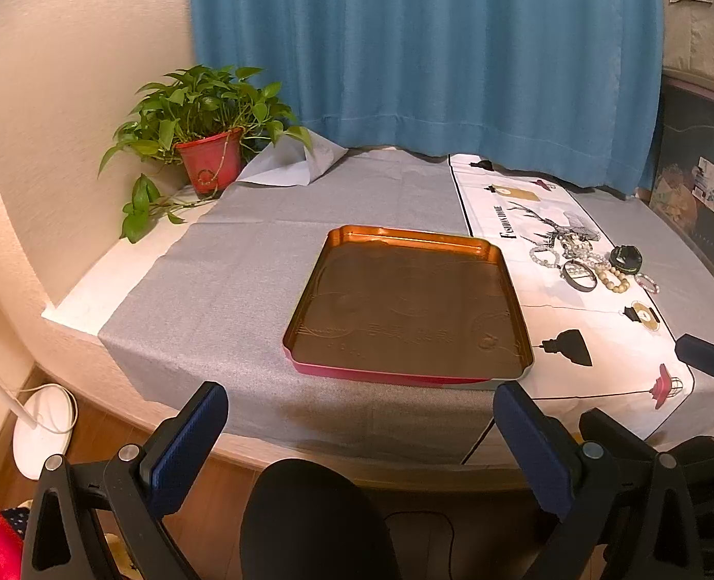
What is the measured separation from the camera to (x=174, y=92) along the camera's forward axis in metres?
0.430

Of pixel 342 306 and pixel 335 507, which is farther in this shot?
pixel 342 306

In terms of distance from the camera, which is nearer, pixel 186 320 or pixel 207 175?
pixel 186 320

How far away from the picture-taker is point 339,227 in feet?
1.545

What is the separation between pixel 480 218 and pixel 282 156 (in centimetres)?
45.2

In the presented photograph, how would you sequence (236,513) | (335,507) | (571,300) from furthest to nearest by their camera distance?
(236,513) → (571,300) → (335,507)

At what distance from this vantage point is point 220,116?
0.562 metres

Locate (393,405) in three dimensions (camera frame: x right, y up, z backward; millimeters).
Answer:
(34, -107, -279)

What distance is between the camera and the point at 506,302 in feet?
1.190

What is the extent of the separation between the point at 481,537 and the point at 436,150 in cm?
95.5

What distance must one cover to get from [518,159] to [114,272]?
91.5cm

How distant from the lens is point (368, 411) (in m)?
0.290

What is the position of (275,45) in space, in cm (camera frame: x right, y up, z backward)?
(-20.8, 61.5, -60.5)

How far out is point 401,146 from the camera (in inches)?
30.80

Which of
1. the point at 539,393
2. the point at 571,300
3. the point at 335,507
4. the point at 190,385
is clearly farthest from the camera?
the point at 571,300

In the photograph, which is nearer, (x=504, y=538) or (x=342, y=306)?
(x=342, y=306)

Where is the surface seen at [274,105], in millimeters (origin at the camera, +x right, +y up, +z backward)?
(-182, 406, -595)

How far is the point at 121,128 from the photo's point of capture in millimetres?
460

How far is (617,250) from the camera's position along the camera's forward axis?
420 millimetres

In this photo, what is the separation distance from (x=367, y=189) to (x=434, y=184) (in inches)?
5.99

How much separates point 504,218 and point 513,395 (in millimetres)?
519

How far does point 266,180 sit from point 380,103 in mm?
356

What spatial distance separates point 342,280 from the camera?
1.328 feet
